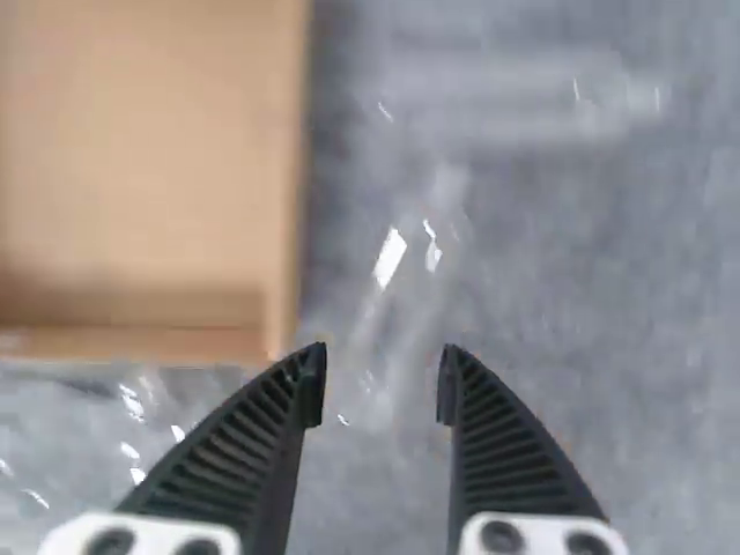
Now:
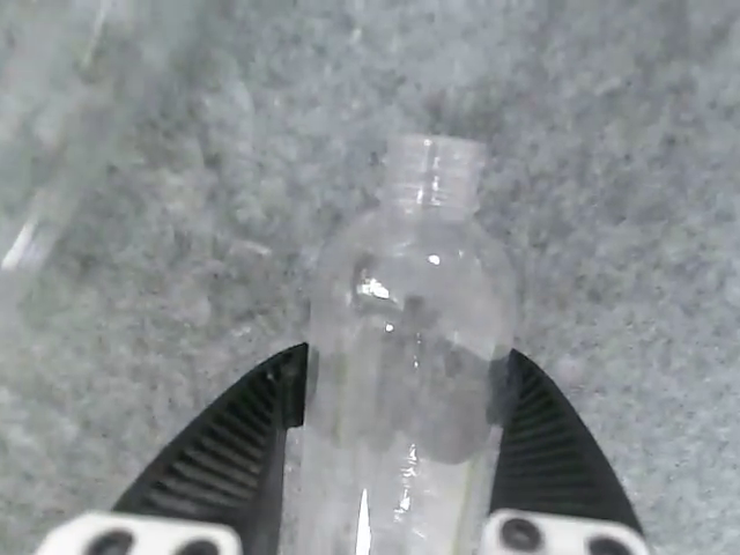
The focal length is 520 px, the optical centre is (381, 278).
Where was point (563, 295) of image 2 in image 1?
[674, 315]
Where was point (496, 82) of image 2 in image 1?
[601, 222]
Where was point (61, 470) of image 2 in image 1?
[426, 486]
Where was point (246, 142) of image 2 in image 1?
[491, 284]
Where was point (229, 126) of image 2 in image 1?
[482, 279]
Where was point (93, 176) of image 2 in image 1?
[424, 320]
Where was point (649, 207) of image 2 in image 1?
[703, 257]
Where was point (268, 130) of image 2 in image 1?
[500, 275]
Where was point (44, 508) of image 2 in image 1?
[419, 515]
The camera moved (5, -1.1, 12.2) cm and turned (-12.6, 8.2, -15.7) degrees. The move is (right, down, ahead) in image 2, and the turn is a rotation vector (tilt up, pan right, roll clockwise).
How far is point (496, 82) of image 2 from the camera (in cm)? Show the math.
Match in image 1: (601, 222)
Lens distortion: small
Corrected for the turn = (601, 222) rotated by (12.6, -8.2, 15.7) degrees = (547, 161)
Parallax in y = 161 - 82 = 79 px
Pixels from centre = 161 - 278 = -117 px
Depth = (focal length * move down - pixels from centre * move ahead) / parallax = (520 * (-1.1) - (-117) * 12.2) / 79 = (-572 - (-1427.4)) / 79 = 855.4 / 79 = 10.8 cm
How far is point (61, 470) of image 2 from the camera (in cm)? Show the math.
Match in image 1: (426, 486)
Lens distortion: small
Corrected for the turn = (426, 486) rotated by (12.6, -8.2, 15.7) degrees = (312, 358)
Parallax in x = 312 - 61 = 251 px
Pixels from centre = 312 - 381 = -69 px
Depth = (focal length * move right - pixels from centre * move ahead) / parallax = (520 * 5 - (-69) * 12.2) / 251 = (2600 - (-841.8)) / 251 = 3441.8 / 251 = 13.7 cm
